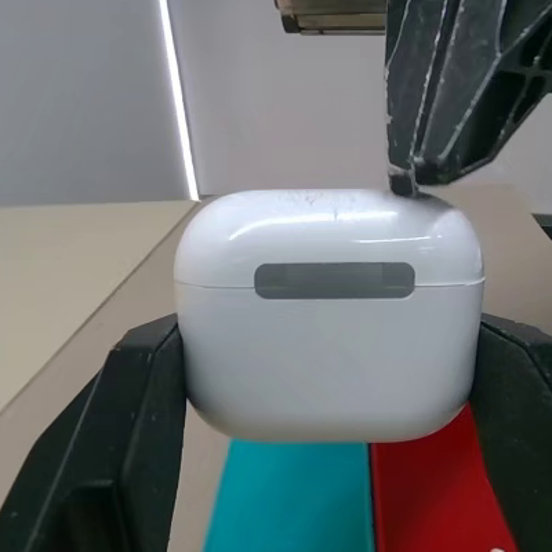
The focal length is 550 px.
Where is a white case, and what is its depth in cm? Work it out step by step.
Location: (331, 348)
Edges: (178, 316), (479, 316)
Size in the image = 479 - 178 = 301 px
True size ≈ 4.7 cm
Distance from the camera = focal length · true size / size in the image = 550 · 4.7 / 301 = 8.6 cm
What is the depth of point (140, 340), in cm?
8.3
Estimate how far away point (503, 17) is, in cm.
7.6
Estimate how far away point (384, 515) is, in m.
0.232
